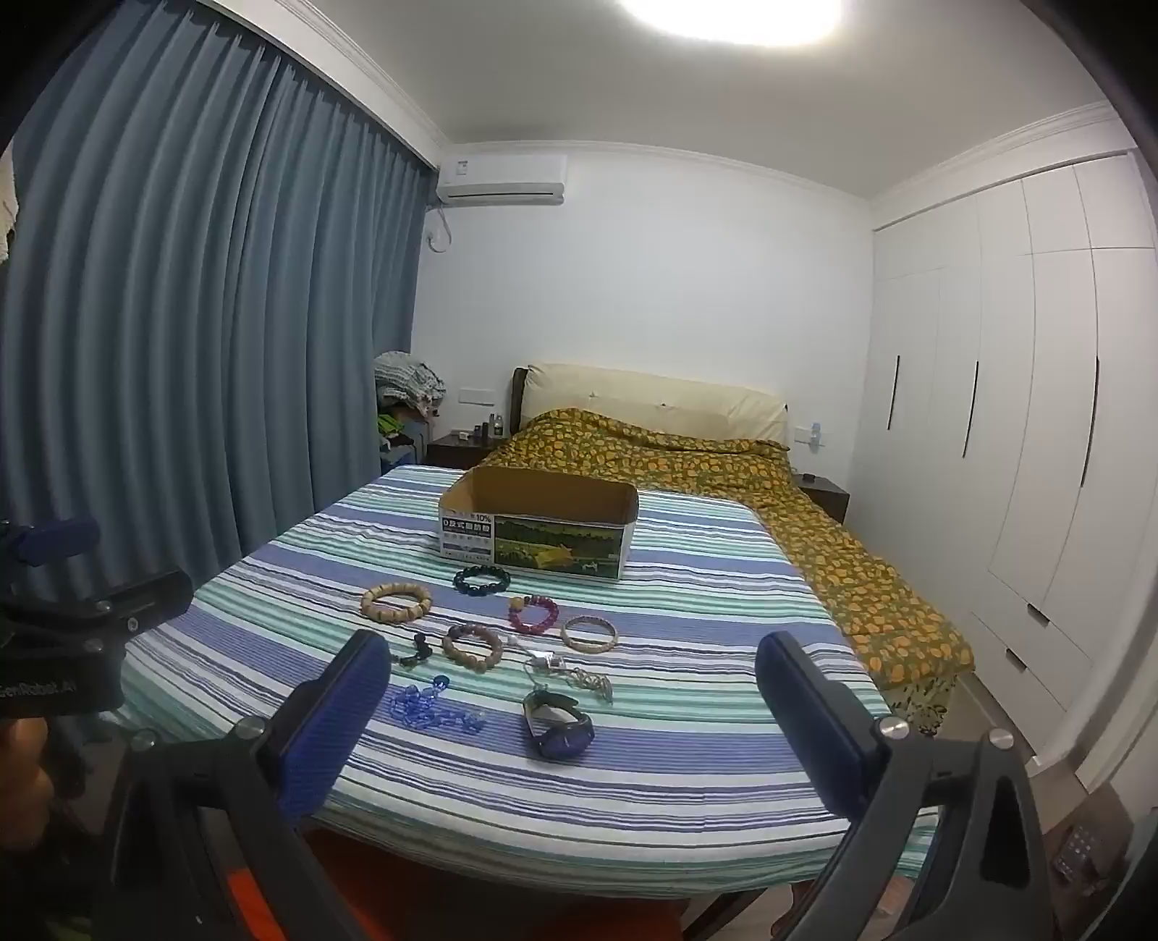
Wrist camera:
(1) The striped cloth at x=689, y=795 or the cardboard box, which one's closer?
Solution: The striped cloth.
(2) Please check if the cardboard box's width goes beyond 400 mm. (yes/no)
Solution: No.
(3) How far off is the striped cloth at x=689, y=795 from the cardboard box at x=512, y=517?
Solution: 429 mm.
